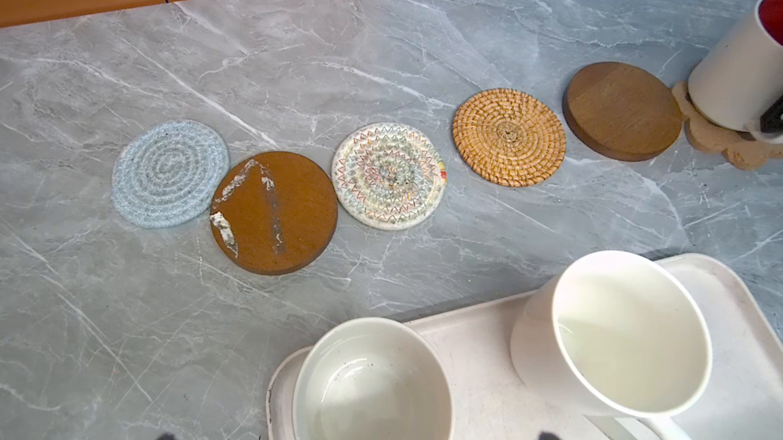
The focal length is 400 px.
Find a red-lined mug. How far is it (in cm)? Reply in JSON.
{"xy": [743, 63], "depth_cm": 34.0}
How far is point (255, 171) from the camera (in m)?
0.358
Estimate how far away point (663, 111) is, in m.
0.388
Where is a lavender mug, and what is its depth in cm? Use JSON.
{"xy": [372, 406], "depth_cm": 28.9}
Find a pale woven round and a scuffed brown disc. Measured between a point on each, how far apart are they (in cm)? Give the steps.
Pale woven round: pixel (170, 173), depth ≈ 36.3 cm
Scuffed brown disc: pixel (275, 213), depth ≈ 34.2 cm
Difference in the image plane ≈ 10.6 cm
Depth difference = 36.3 − 34.2 = 2.1 cm
Straight-line distance = √(difference in the image plane² + depth difference²) = √(10.6² + 2.1²) = 10.8 cm
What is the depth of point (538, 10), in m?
0.461
